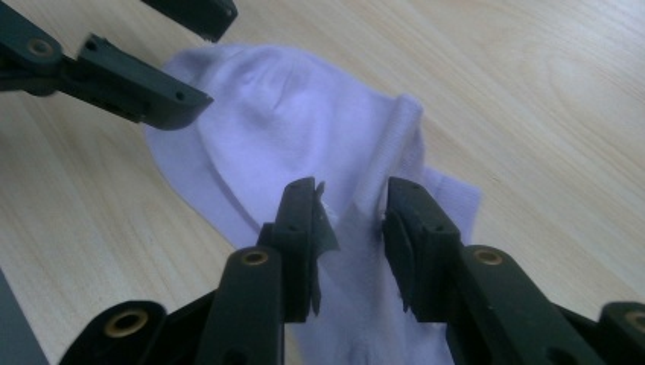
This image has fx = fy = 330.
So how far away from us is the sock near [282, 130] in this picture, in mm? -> 155
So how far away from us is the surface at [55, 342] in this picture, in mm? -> 134
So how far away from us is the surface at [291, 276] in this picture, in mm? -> 70
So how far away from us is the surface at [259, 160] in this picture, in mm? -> 150
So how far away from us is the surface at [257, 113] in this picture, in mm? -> 159
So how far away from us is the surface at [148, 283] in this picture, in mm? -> 139
